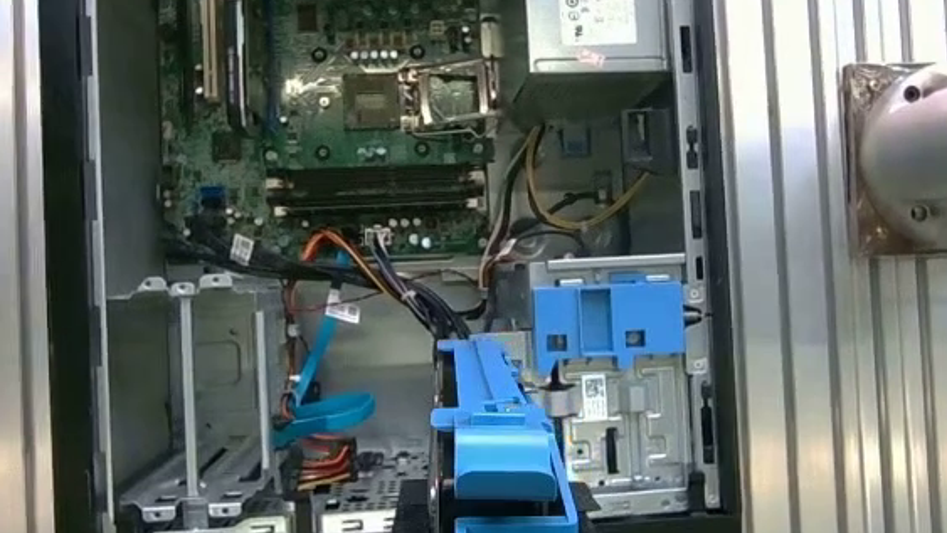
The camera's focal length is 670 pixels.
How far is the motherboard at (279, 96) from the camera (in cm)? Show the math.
True size ≈ 24.7 cm
Endpoints: (162, 96), (492, 96)
Apparent size = 492 − 162 = 330 px
Distance = focal length × true size / apparent size = 670 × 24.7 / 330 = 50.1 cm
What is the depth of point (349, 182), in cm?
49.8
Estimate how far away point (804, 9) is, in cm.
55.0
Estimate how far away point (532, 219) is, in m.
0.517
